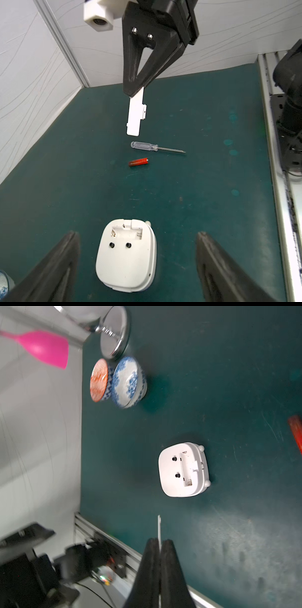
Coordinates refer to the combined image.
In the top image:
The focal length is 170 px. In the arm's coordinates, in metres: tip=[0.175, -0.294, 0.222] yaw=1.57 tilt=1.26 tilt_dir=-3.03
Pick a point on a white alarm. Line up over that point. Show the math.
White alarm: at (126, 258)
Spot straight below the gripper: (185, 291)
Error right in the picture: about -0.076 m
Error up in the picture: about 0.035 m
Picture right, in the arm's axes = (cos(yaw), sin(yaw)) = (cos(1.57), sin(1.57)) = (0.001, 1.000)
Picture up, in the arm's axes = (-sin(yaw), cos(yaw)) = (-1.000, 0.001)
Move = error right * picture right + error up * picture up = -0.076 * (0.001, 1.000) + 0.035 * (-1.000, 0.001) = (-0.035, -0.076) m
Goal = tip + move = (0.175, -0.294) + (-0.035, -0.076) = (0.140, -0.370) m
Distance to move = sqrt((-0.035)^2 + (-0.076)^2) = 0.084 m
Already lined up (within 0.02 m)? 0.084 >= 0.02, so no
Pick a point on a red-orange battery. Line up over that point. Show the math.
Red-orange battery: at (138, 161)
Spot straight below the gripper: (185, 291)
Error right in the picture: about -0.064 m
Error up in the picture: about 0.230 m
Picture right, in the arm's axes = (cos(yaw), sin(yaw)) = (cos(1.57), sin(1.57)) = (0.001, 1.000)
Picture up, in the arm's axes = (-sin(yaw), cos(yaw)) = (-1.000, 0.001)
Move = error right * picture right + error up * picture up = -0.064 * (0.001, 1.000) + 0.230 * (-1.000, 0.001) = (-0.230, -0.064) m
Goal = tip + move = (0.175, -0.294) + (-0.230, -0.064) = (-0.055, -0.358) m
Distance to move = sqrt((-0.230)^2 + (-0.064)^2) = 0.239 m
Already lined up (within 0.02 m)? 0.239 >= 0.02, so no
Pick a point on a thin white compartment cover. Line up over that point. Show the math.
Thin white compartment cover: at (136, 117)
Spot straight below the gripper: (185, 291)
Error right in the picture: about -0.004 m
Error up in the picture: about 0.119 m
Picture right, in the arm's axes = (cos(yaw), sin(yaw)) = (cos(1.57), sin(1.57)) = (0.001, 1.000)
Picture up, in the arm's axes = (-sin(yaw), cos(yaw)) = (-1.000, 0.001)
Move = error right * picture right + error up * picture up = -0.004 * (0.001, 1.000) + 0.119 * (-1.000, 0.001) = (-0.119, -0.004) m
Goal = tip + move = (0.175, -0.294) + (-0.119, -0.004) = (0.056, -0.298) m
Distance to move = sqrt((-0.119)^2 + (-0.004)^2) = 0.119 m
Already lined up (within 0.02 m)? 0.119 >= 0.02, so no
